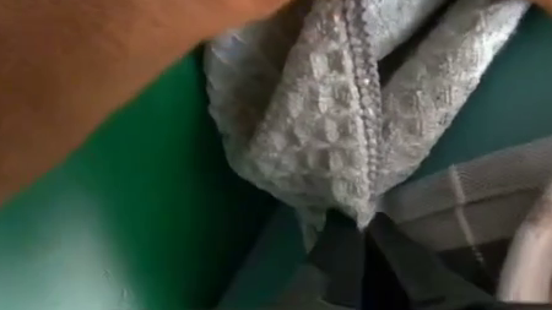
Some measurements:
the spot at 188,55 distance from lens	105 mm.
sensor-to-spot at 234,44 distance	104 mm.
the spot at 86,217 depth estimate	113 mm.
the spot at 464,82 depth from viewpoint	94 mm.
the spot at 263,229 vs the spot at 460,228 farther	The spot at 263,229.
